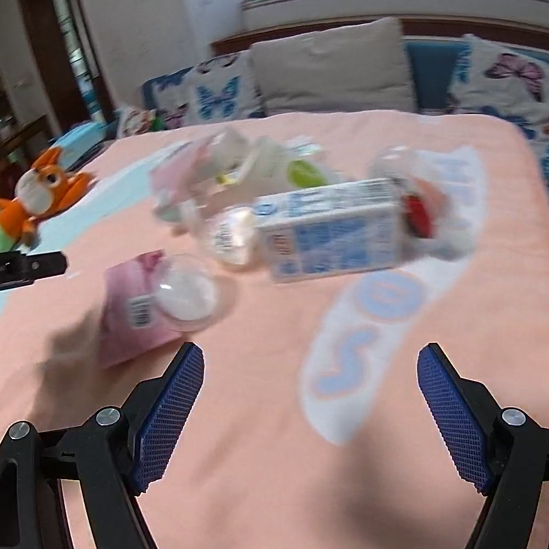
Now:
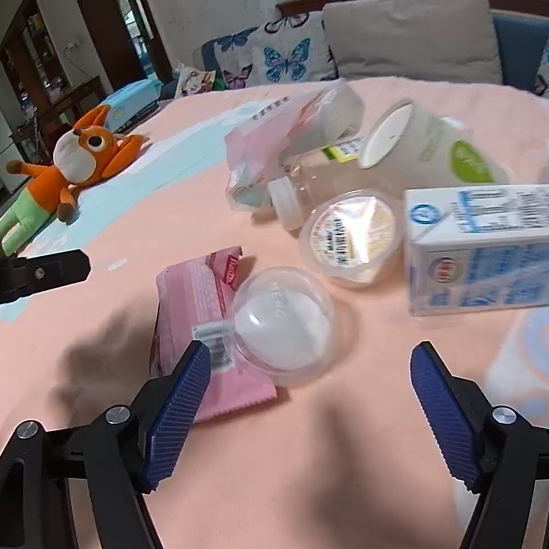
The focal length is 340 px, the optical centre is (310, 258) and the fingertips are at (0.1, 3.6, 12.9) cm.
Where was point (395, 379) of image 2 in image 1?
[256, 323]
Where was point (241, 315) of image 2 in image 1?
[158, 288]
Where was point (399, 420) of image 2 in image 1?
[258, 348]
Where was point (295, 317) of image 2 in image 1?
[193, 287]
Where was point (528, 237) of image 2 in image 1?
[332, 215]
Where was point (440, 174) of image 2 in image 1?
[280, 184]
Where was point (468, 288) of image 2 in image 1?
[305, 258]
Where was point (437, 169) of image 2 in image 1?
[278, 181]
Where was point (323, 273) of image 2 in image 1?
[215, 261]
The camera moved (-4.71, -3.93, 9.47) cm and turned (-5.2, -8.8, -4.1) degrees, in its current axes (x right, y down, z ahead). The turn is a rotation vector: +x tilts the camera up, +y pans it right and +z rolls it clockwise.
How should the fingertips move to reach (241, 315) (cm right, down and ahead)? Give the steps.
Match in image 1: (158, 288)
Lens distortion: large, but it mostly cancels out here
Without the rotation = (158, 288) rotated by (5.2, 8.8, 4.1) degrees = (217, 248)
Parallax in y = 248 - 315 = -67 px
Pixels from centre = 248 - 258 = -10 px
Depth = (focal length * move down - pixels from centre * move ahead) / parallax = (340 * (-3.93) - (-10) * 9.47) / (-67) = (-1336.2 - (-94.7)) / (-67) = -1241.5 / (-67) = 18.5 cm
Right of the camera = (x - centre x) * depth / focal length = (241 - 310) * 18.5 / 340 = -3.8 cm
Down from the camera = (y - centre y) * depth / focal length = (315 - 258) * 18.5 / 340 = 3.1 cm
From the fingertips = (right, down, depth) - fingertips = (-3.8, 3.1, 18.5) - (0.1, 3.6, 12.9) = (-3.9, -0.5, 5.6) cm
Is that point where the fingertips would close? no
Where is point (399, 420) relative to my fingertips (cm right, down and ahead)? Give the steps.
Match in image 1: (258, 348)
Lens distortion: too large to triangulate
Depth ~ 15.2 cm
Right of the camera ~ 4.4 cm
Down from the camera ~ 8.1 cm
From the fingertips = (right, down, depth) - fingertips = (4.4, 8.1, 15.2) - (0.1, 3.6, 12.9) = (4.3, 4.5, 2.3) cm
Is that point where the fingertips would close? no
